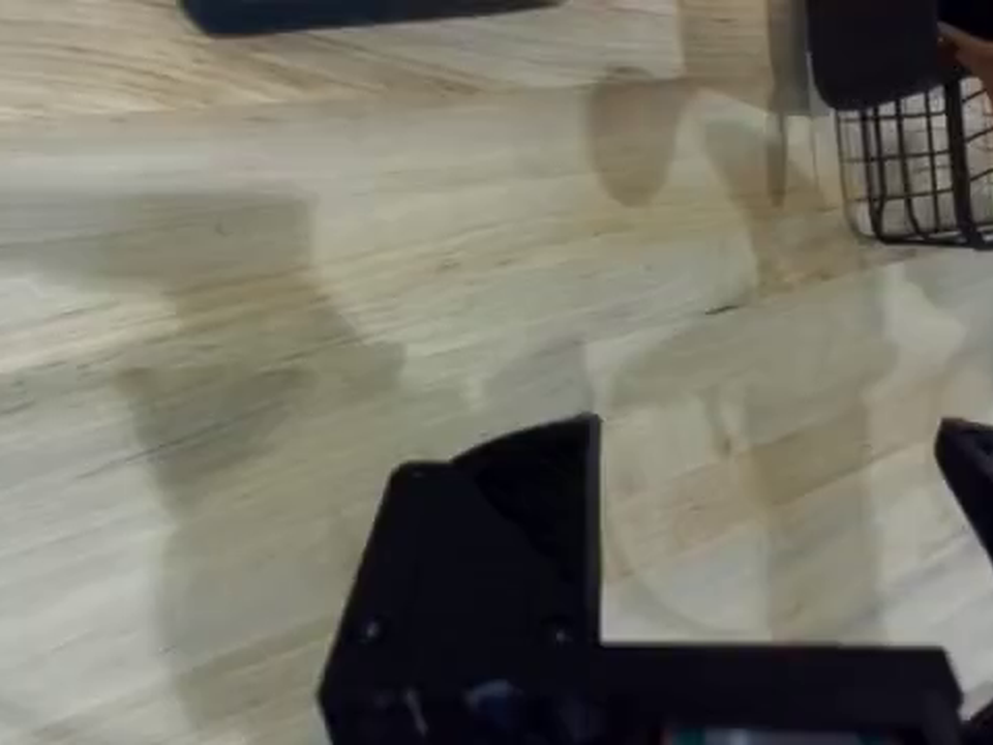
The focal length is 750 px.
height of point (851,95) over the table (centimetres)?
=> 5.4
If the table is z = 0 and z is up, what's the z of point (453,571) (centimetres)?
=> 26.7
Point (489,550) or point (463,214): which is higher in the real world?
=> point (489,550)
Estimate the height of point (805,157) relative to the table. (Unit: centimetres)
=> 0.0
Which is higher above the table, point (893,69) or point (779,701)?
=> point (779,701)
